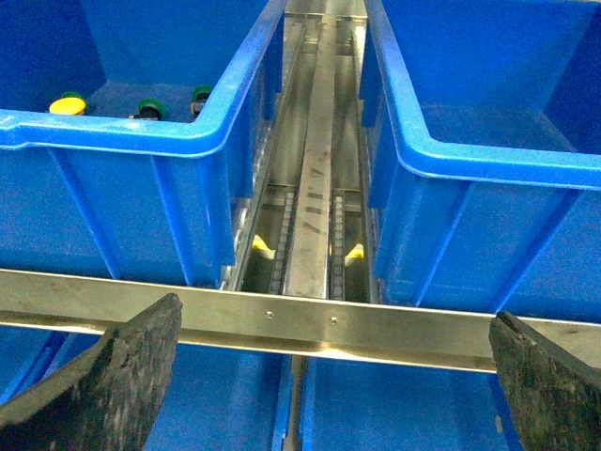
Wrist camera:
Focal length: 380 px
Input: Is it the case that pixel 545,169 lies farther from the camera than pixel 581,54? True or false?
Output: false
Input: how far past pixel 80,409 is pixel 53,221, depth-wise
Round it.
Output: approximately 22 cm
Input: How far back from the lens is pixel 292,293? Round it.
Output: approximately 32 cm
Input: For the log: distance between pixel 292,293 and pixel 80,409? Round it.
Output: approximately 25 cm
Input: how far away is pixel 96,259 from the camera in this shot
Round it.
Output: approximately 31 cm
Input: Report the point-to-point distance between pixel 96,259 and pixel 545,169. Round it.
Output: approximately 33 cm
Input: distance from camera to pixel 399,256? Round it.
Output: approximately 28 cm
